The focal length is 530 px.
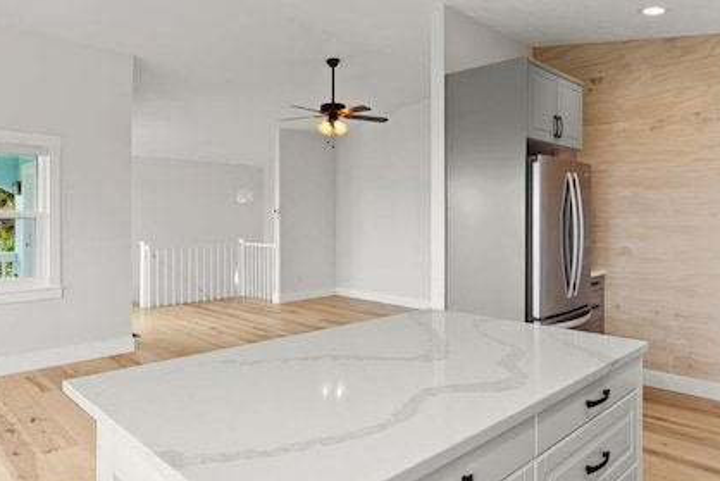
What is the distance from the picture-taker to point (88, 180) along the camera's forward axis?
179 inches

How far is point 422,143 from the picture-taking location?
7.29 m

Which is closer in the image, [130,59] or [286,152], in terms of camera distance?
[130,59]

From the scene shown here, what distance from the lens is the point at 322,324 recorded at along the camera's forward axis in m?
6.32

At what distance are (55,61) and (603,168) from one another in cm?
457

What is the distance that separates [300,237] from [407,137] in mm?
2254

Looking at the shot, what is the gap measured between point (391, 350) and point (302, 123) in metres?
6.47

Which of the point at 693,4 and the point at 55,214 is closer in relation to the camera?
the point at 693,4

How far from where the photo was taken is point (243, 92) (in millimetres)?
6067

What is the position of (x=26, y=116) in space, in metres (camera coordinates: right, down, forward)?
(-2.67, -0.99, 4.19)

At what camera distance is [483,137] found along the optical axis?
3.58 metres

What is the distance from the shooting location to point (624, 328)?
14.0 ft

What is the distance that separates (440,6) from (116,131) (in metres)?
2.99

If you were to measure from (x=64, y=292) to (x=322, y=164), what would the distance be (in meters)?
4.79

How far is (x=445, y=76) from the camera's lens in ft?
12.3

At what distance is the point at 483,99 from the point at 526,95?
0.30 m

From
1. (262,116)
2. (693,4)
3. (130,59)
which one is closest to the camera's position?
(693,4)

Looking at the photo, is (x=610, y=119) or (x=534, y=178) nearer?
(x=534, y=178)

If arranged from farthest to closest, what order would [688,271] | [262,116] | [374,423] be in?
1. [262,116]
2. [688,271]
3. [374,423]

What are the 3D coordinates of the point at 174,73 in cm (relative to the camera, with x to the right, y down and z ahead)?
(-184, -167, 523)

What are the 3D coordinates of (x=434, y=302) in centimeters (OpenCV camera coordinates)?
(54, 44, 385)

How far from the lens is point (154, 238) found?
28.7 feet

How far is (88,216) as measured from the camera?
15.0 feet
